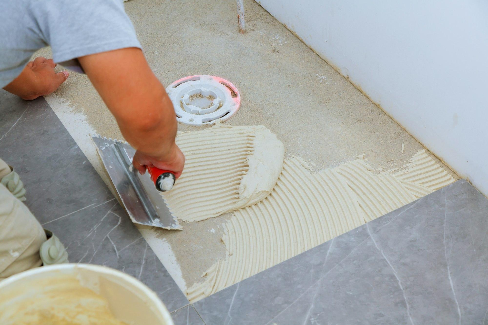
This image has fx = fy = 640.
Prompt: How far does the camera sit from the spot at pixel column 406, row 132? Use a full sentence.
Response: Relative to the camera, the spot at pixel column 406, row 132 sits at a depth of 1.51 m.

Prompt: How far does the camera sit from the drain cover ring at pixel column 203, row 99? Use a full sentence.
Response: Relative to the camera, the drain cover ring at pixel column 203, row 99 sits at a depth of 1.63 m.

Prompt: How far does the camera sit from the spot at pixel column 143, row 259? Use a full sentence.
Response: Relative to the camera, the spot at pixel column 143, row 259 sits at a depth of 1.23 m.

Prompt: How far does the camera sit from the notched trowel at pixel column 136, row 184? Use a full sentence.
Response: Relative to the camera, the notched trowel at pixel column 136, row 184 sits at a depth of 1.34 m.

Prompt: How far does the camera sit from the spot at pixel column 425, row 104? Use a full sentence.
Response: Relative to the camera, the spot at pixel column 425, row 104 sits at a depth of 1.42 m.

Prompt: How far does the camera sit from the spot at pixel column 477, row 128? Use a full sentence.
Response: Relative to the camera, the spot at pixel column 477, row 128 sits at a depth of 1.32 m.

